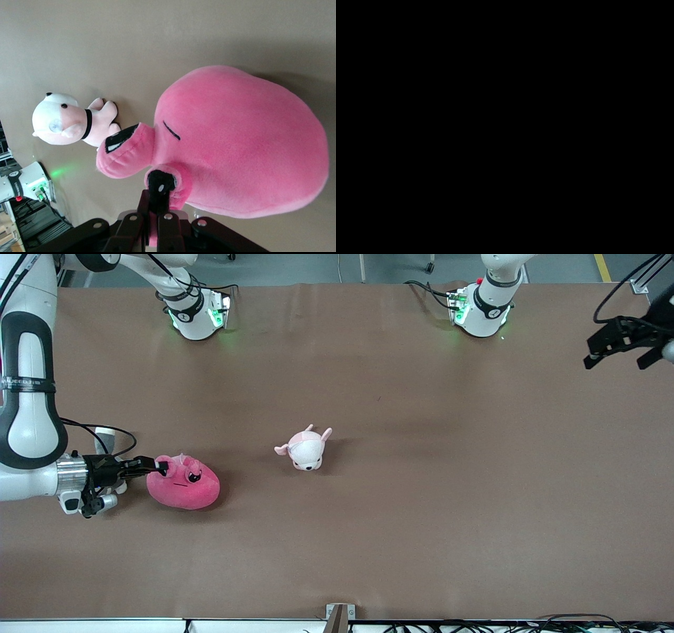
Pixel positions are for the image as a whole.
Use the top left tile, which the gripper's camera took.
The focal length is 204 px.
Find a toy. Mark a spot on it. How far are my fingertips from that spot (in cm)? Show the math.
Where the fingertips would meet: pixel (155, 200), depth ≈ 16.4 cm
Toy: pixel (246, 141), depth ≈ 18.2 cm
Ahead = object depth − fingertip depth = 18.2 − 16.4 = 1.8 cm
Right of the fingertips ≈ 8.0 cm
Down from the fingertips ≈ -4.6 cm
Total distance = √(ahead² + right² + down²) = √(1.8² + 8.0² + (-4.6)²) = 9.4 cm
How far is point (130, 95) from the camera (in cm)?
45.7
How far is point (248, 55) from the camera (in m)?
0.278
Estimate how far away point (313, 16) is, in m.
0.223
